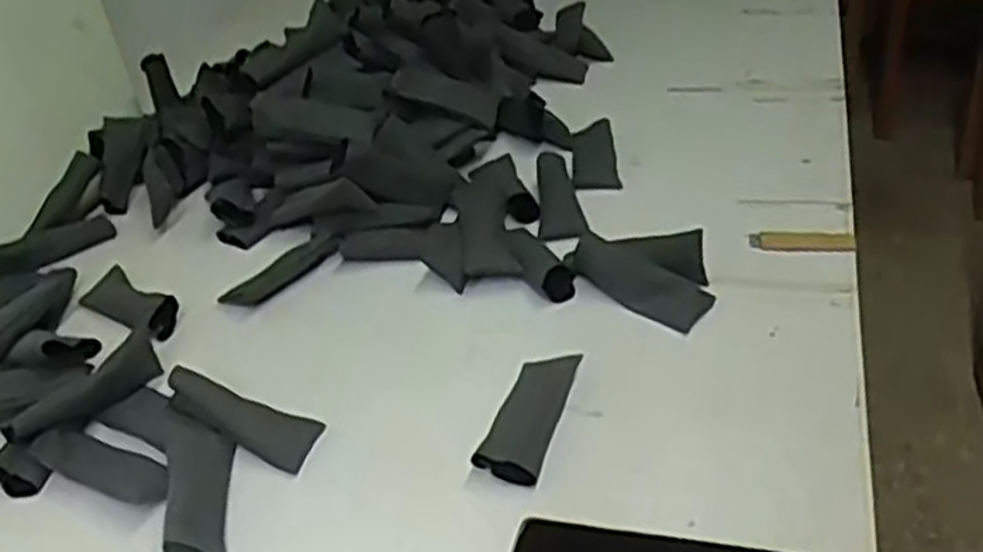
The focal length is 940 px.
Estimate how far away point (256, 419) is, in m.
0.59
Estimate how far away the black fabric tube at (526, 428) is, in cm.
58.5
